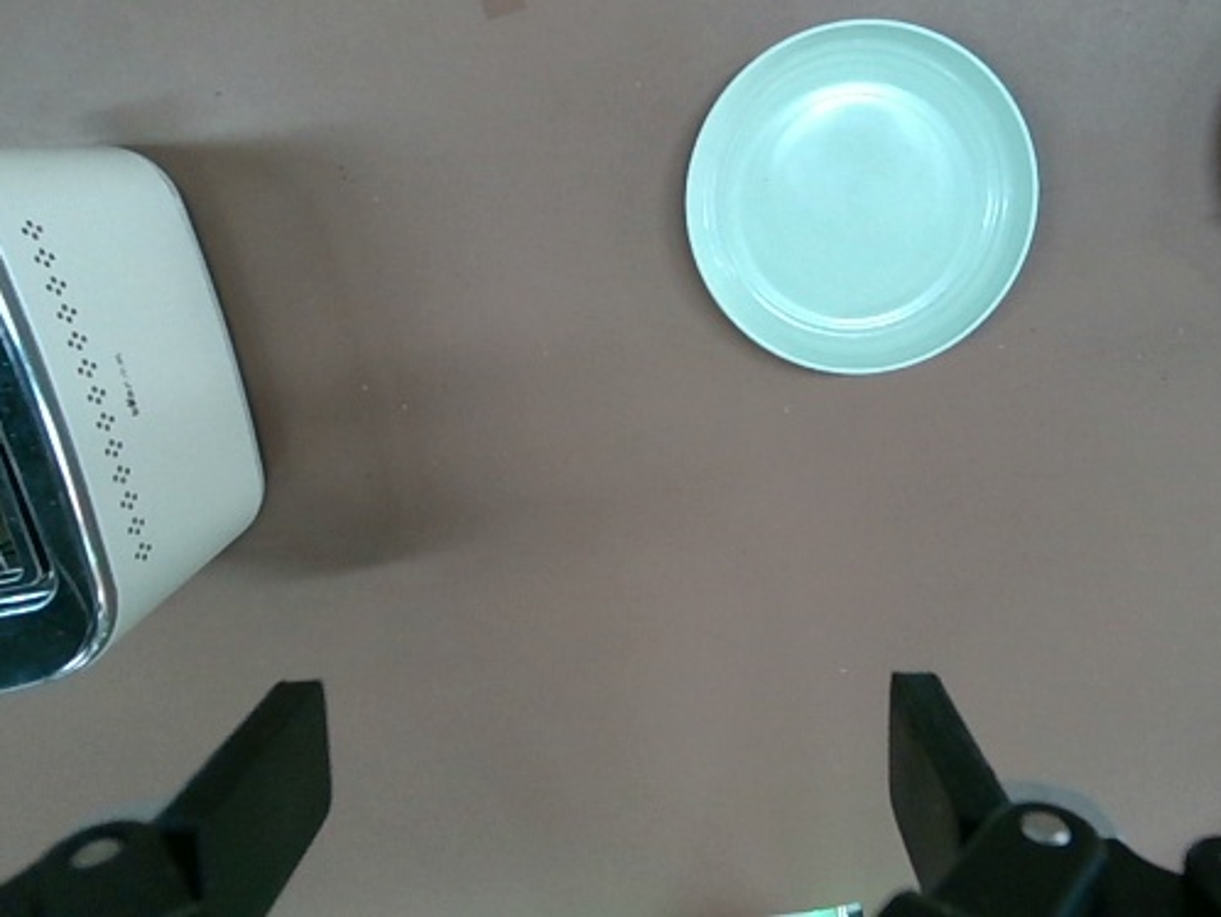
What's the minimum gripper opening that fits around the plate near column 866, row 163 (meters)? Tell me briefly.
Approximately 0.198 meters.

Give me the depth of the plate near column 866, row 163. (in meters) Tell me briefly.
0.547 meters or so.

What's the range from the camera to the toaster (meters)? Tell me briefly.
Depth: 0.415 meters.

